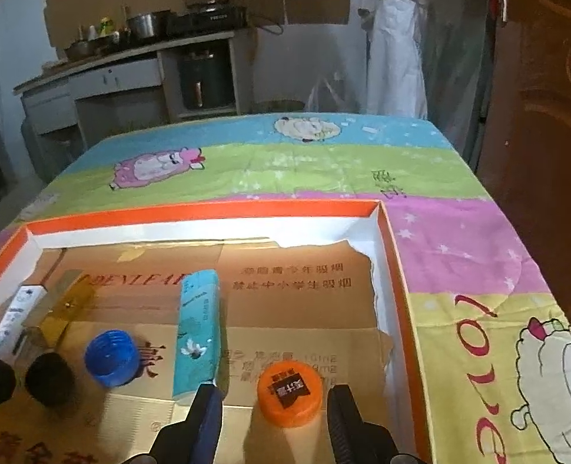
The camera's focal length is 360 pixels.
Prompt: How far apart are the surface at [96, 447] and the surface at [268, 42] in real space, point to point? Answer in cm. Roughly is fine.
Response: Approx. 197 centimetres.

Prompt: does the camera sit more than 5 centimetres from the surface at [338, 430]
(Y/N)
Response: Y.

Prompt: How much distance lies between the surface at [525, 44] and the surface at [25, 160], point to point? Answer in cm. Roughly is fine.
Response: Approx. 294 centimetres.

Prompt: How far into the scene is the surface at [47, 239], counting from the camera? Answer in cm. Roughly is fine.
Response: Approx. 27 centimetres.

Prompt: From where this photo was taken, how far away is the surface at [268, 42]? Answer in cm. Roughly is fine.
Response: Approx. 176 centimetres.

